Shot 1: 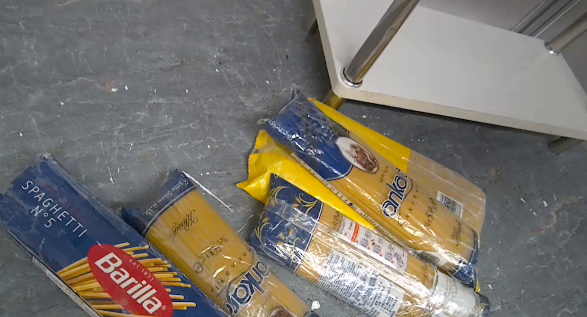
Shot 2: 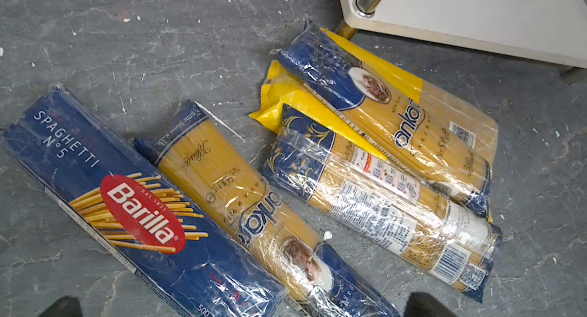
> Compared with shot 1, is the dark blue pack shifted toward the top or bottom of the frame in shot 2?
Top
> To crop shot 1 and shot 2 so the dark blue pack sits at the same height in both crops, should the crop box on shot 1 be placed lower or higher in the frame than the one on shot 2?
Lower
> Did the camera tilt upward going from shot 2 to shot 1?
Yes
